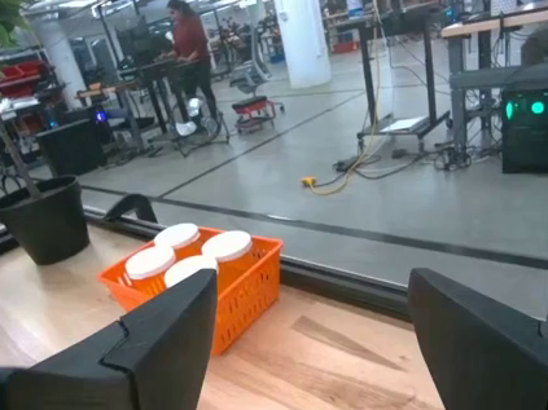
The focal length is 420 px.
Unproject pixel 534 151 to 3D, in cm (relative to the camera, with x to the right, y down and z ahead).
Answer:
(145.7, -29.7, 234.6)

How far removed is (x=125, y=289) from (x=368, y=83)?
337.1 cm

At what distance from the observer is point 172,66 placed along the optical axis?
14.966 ft

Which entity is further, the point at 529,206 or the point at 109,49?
the point at 109,49

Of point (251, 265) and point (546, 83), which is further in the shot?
point (546, 83)

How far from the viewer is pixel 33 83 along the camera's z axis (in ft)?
15.78

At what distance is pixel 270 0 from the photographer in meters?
5.16

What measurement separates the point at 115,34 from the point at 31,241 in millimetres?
4719

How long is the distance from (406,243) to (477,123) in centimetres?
145.0

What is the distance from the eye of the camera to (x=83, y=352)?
2.47 inches

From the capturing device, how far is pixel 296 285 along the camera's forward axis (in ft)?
1.35

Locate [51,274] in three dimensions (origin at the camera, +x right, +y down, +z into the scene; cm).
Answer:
(-30.3, 9.5, 56.6)

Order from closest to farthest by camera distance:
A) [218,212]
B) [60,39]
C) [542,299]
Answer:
[542,299]
[218,212]
[60,39]

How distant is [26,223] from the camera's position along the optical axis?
0.56m

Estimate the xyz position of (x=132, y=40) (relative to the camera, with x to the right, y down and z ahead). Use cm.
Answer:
(-153.4, -178.3, 457.4)

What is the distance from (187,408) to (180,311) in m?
0.02

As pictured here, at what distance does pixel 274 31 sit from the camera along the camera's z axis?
5.27 meters

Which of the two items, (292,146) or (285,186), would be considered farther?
(292,146)

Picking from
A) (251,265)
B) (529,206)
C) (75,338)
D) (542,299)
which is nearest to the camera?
(251,265)

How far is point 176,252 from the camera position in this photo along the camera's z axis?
0.41m

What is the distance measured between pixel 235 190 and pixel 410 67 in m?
1.86

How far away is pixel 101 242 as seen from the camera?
62.8 cm

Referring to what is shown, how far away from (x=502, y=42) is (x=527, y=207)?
130.7 centimetres
